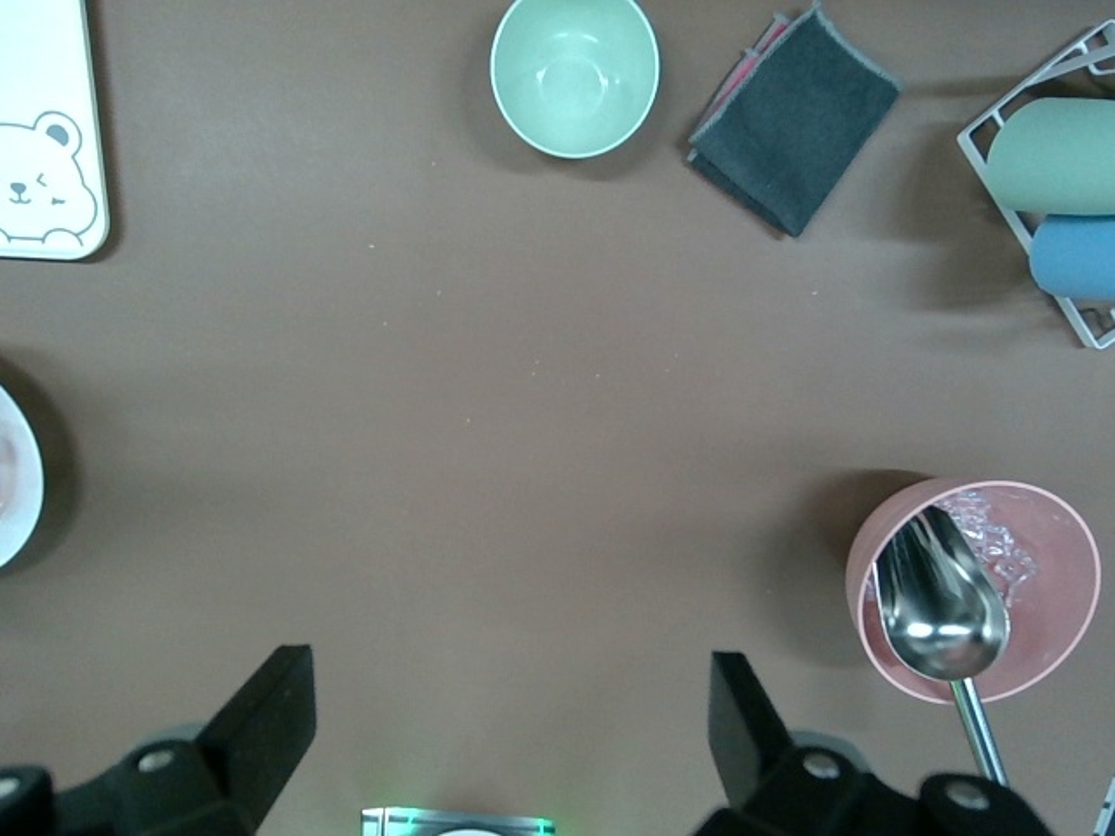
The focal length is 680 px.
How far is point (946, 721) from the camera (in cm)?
67.1
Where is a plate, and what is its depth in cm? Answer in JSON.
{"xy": [21, 462], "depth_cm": 56.2}
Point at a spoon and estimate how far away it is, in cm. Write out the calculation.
Location: (946, 622)
Edge pixels: (922, 675), (1008, 619)
Apparent size = √((1008 - 922)² + (675 - 619)²) = 103 px
Real size ≈ 8.4 cm
Distance from the camera = focal length · real size / apparent size = 680 · 8.4 / 103 = 55.5 cm
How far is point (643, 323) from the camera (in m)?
0.573
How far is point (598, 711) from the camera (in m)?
0.656
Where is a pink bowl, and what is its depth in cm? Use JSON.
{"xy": [1051, 605], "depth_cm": 58.3}
